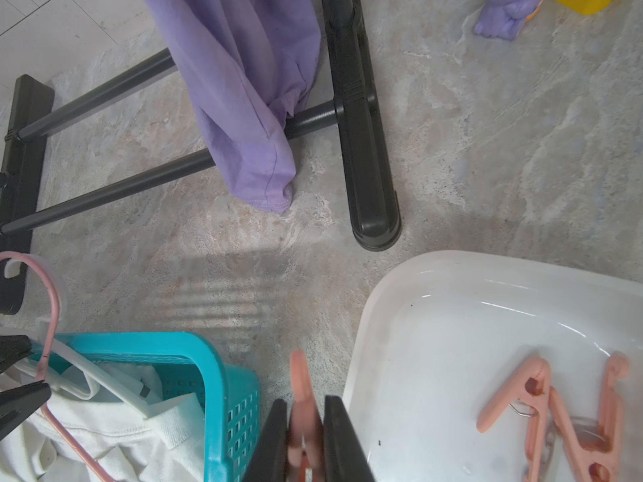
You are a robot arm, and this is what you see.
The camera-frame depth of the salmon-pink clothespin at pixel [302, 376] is 9.4 cm.
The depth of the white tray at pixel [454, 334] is 20.4 cm.
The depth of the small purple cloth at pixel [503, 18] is 23.1 cm.
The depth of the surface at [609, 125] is 21.0 cm.
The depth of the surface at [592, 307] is 16.5 cm.
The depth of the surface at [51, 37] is 45.4 cm.
